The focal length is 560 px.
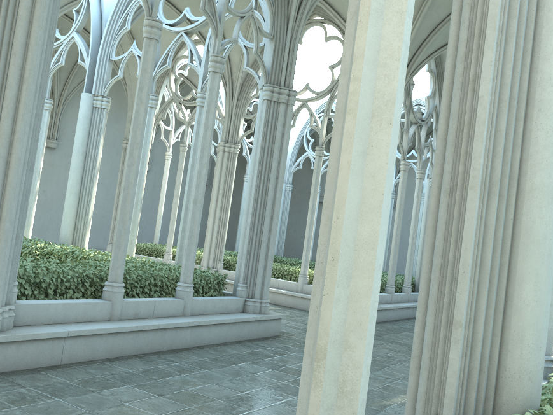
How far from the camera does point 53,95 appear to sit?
20065 millimetres

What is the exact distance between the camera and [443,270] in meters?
2.95

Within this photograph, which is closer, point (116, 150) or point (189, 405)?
point (189, 405)

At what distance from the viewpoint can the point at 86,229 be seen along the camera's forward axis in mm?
11681

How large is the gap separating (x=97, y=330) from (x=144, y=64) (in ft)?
10.5

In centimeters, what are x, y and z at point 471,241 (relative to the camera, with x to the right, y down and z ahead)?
(95, 17, 273)

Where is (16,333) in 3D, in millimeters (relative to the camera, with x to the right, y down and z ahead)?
(-2467, 1201, 5402)

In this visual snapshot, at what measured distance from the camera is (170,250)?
54.3 ft

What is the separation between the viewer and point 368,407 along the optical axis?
574cm

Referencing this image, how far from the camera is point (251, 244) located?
9.12 m

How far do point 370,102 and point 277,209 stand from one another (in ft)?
25.1

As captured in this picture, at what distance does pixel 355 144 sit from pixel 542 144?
5.51ft

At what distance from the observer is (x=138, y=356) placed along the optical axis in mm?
6663

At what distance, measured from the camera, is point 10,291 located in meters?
5.64

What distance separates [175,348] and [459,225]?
5.28 metres

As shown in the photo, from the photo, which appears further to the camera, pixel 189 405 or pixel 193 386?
pixel 193 386

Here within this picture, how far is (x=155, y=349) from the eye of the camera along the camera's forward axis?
700 cm

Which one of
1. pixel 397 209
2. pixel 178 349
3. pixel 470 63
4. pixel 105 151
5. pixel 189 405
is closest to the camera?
pixel 470 63

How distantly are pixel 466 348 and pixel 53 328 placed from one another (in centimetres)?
456

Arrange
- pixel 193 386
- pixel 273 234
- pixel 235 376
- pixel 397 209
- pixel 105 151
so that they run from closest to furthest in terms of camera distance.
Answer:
pixel 193 386 < pixel 235 376 < pixel 273 234 < pixel 397 209 < pixel 105 151

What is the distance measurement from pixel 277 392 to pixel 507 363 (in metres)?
3.49

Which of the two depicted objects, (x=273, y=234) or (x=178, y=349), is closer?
(x=178, y=349)

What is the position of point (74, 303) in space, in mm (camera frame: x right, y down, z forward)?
(-2245, 1070, 6297)
